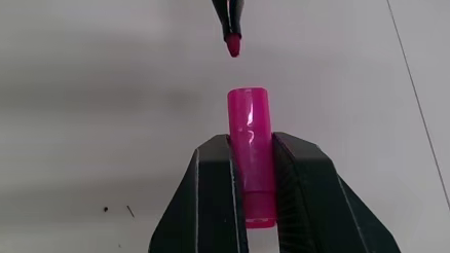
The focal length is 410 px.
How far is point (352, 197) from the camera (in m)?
0.069
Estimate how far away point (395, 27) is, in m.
0.261
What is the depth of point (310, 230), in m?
0.064
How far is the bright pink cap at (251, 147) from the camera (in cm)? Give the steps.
Actual span: about 3.3 cm
Edges: (246, 87), (259, 227)
Span in the image = sqrt((259 - 246)^2 + (227 - 87)^2) = 141 px
Distance = focal length * actual span / span in the image = 410 * 3.3 / 141 = 9.6 cm
